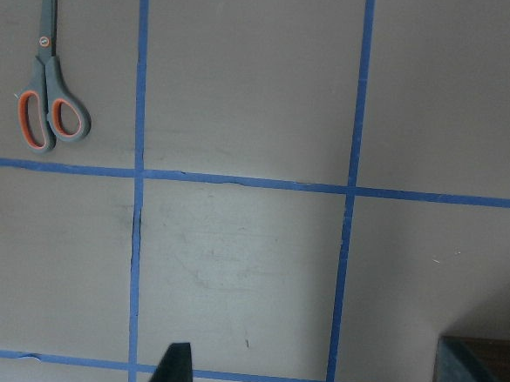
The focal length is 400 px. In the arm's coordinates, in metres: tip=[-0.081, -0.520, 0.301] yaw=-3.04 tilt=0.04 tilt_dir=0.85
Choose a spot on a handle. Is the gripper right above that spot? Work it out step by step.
Handle: pixel (58, 95)
Spot straight below the gripper: (300, 219)
Gap right in the picture ~ -0.267 m
Gap up in the picture ~ 0.143 m
Picture right, in the arm's axes = (cos(yaw), sin(yaw)) = (cos(-3.04), sin(-3.04)) = (-0.995, -0.101)
Picture up, in the arm's axes = (-sin(yaw), cos(yaw)) = (0.101, -0.995)
Move = gap right * picture right + gap up * picture up = -0.267 * (-0.995, -0.101) + 0.143 * (0.101, -0.995) = (0.280, -0.115) m
Target = tip + move = (-0.081, -0.520) + (0.280, -0.115) = (0.199, -0.635) m
Length of the move = sqrt(0.280**2 + (-0.115)**2) = 0.303 m
Lined up (within 0.02 m)? 0.303 >= 0.02, so no
